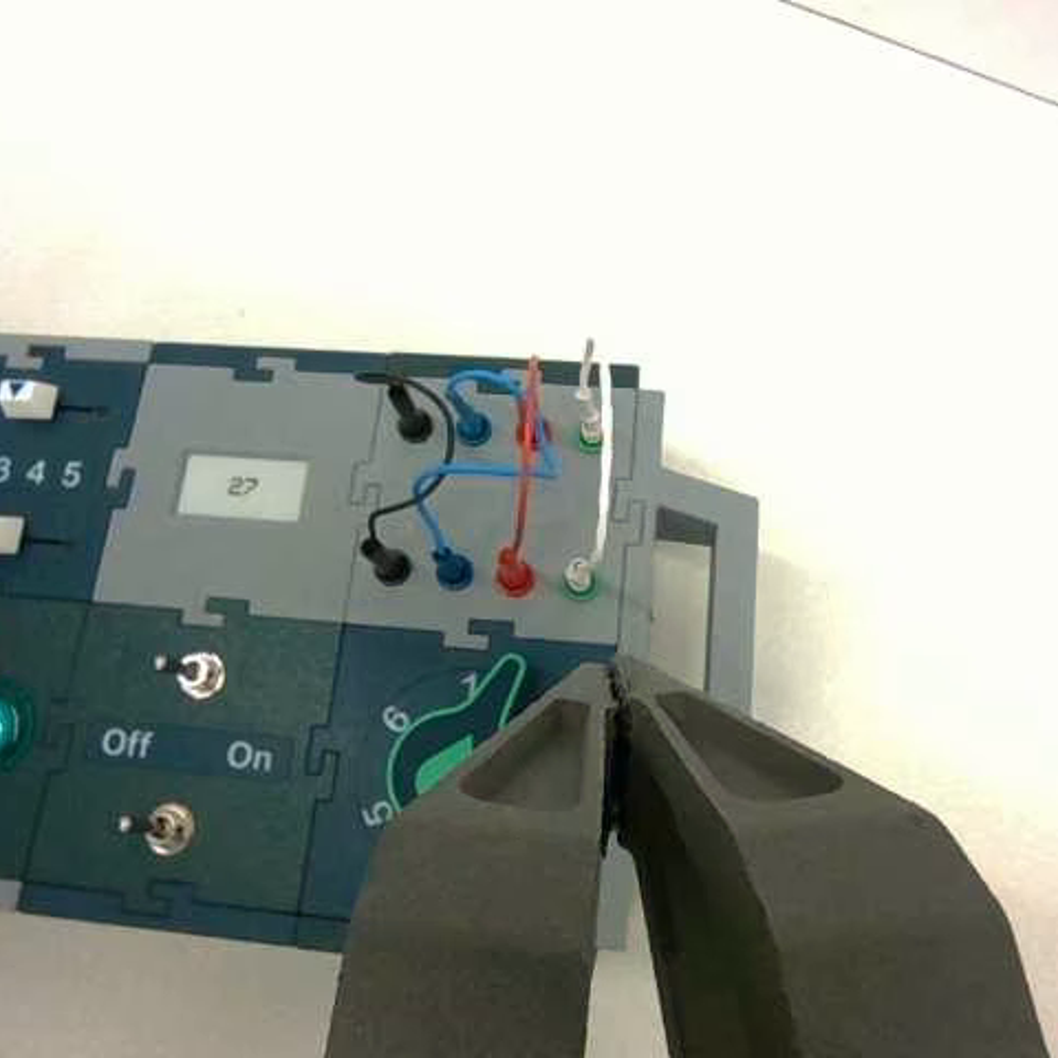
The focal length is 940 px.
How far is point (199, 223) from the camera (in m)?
0.49
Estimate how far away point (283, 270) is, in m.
0.48
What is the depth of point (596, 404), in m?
0.36
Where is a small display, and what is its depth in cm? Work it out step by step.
Location: (241, 486)
Edges: (181, 483), (302, 492)
Span in pixels = sqrt((302 - 181)^2 + (492 - 483)^2) = 121 px
True span ≈ 4.8 cm
Distance from the camera = focal length * true span / span in pixels = 940 * 4.8 / 121 = 37.3 cm
